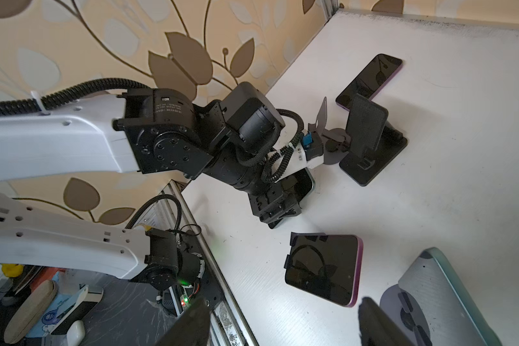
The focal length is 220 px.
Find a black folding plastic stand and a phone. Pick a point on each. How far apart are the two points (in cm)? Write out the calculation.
Black folding plastic stand: pixel (378, 142), depth ≈ 34.0 cm
Phone: pixel (384, 65), depth ≈ 48.2 cm
Gap across the image ≈ 20.0 cm
Depth gap = 48.2 - 34.0 = 14.2 cm
Total distance = √(gap across the image² + depth gap²) = √(20.0² + 14.2²) = 24.5 cm
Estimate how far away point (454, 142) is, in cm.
36.3
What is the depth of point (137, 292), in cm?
55.5
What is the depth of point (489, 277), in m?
0.281
